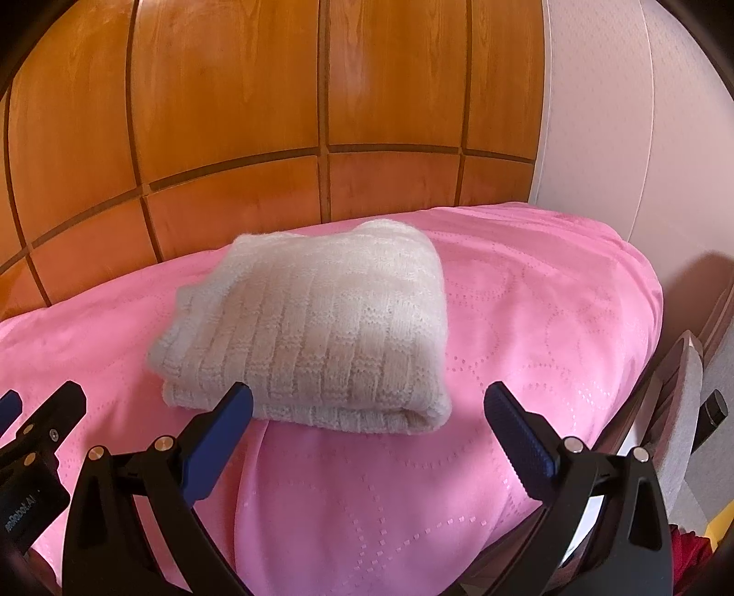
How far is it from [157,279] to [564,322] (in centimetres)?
62.0

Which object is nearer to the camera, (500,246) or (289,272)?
(289,272)

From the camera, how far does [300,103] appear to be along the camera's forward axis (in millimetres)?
431

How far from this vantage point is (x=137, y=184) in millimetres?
377

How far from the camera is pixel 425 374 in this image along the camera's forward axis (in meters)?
0.158

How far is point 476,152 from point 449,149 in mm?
98

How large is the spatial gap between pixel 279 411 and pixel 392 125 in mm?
597

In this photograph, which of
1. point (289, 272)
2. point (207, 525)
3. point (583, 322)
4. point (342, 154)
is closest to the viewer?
point (207, 525)

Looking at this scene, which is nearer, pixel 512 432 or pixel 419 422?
pixel 512 432

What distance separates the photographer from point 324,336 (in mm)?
172

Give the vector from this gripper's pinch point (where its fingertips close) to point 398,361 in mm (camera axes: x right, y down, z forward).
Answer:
(18, -5, 32)

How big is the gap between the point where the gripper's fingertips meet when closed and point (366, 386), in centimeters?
2.4

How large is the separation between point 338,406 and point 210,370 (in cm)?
8.3

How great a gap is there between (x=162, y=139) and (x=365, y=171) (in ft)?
1.428

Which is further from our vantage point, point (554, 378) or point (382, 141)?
point (382, 141)

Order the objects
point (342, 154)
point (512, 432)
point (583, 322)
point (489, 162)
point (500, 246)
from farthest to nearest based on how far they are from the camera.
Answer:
1. point (489, 162)
2. point (342, 154)
3. point (500, 246)
4. point (583, 322)
5. point (512, 432)

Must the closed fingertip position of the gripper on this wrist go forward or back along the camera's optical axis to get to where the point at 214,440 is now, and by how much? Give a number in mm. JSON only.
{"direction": "back", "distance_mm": 55}

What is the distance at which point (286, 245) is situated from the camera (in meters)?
0.255

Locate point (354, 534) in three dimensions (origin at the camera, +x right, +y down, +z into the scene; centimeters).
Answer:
(-0.7, 14.1, 13.5)

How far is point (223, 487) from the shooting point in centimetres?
15.2

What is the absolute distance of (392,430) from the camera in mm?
177

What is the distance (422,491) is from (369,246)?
0.204 m

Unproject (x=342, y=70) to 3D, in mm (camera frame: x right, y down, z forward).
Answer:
(-43, -468, 413)

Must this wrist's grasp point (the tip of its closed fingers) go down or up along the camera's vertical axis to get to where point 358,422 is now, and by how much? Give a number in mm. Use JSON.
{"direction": "down", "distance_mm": 39}

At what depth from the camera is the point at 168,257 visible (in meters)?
0.490

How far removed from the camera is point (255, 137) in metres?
0.439

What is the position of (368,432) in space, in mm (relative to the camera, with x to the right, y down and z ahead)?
(2, 84, 180)
